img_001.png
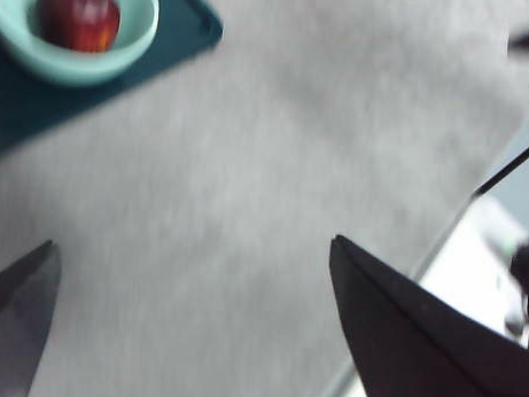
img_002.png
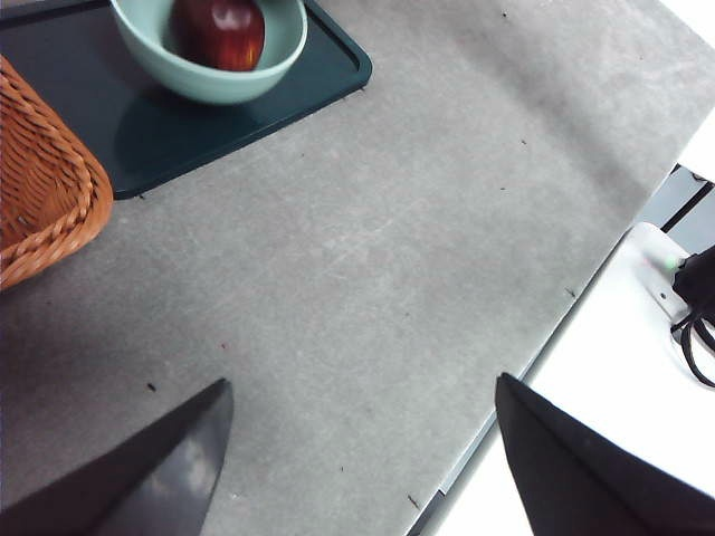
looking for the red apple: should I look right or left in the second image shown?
left
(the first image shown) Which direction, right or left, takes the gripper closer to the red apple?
left
